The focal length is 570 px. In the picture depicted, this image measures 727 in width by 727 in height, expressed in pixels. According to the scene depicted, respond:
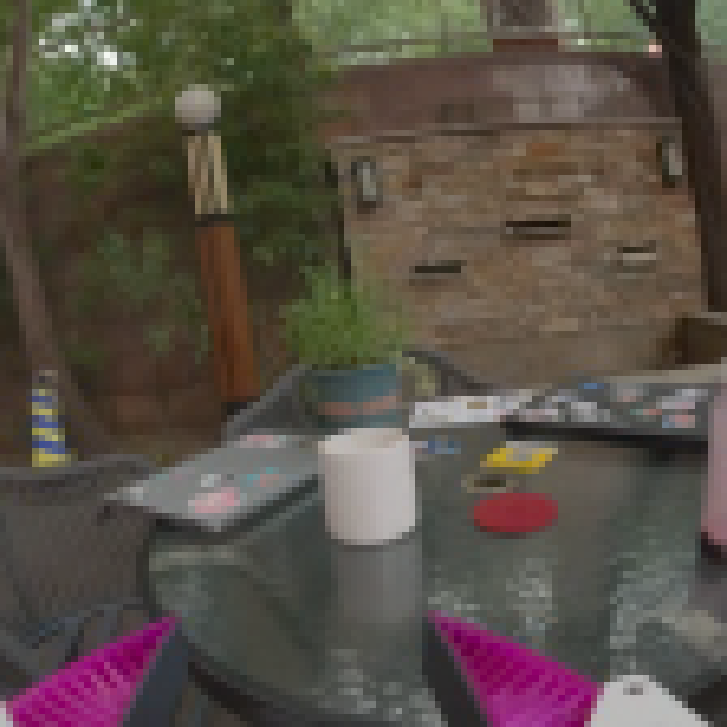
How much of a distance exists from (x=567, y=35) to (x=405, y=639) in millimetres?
4303

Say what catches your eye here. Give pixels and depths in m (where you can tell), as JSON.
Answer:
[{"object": "round glass desk", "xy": [353, 619]}, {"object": "stone wall", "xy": [548, 210], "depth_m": 3.535}, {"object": "white cup", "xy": [373, 490], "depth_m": 0.526}]

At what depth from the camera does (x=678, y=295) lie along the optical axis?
11.892 feet

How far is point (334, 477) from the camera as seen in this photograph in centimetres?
53.3

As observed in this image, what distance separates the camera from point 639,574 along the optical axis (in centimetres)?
40.4

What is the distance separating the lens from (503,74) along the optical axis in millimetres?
3448

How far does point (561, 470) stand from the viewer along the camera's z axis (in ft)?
2.114

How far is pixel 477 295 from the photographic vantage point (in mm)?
3604

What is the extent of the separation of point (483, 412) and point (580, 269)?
3042 mm

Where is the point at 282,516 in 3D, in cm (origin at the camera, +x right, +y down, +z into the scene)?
(-9.1, 17.4, 62.7)

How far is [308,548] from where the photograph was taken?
21.22 inches

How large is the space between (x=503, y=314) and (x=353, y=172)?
1317mm

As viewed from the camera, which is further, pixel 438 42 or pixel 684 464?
pixel 438 42

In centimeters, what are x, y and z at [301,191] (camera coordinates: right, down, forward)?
(-34.4, -101.3, 321.2)

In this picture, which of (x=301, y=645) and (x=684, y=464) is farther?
(x=684, y=464)

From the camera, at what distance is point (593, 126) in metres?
3.457

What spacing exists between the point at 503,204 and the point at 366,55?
1.365 meters
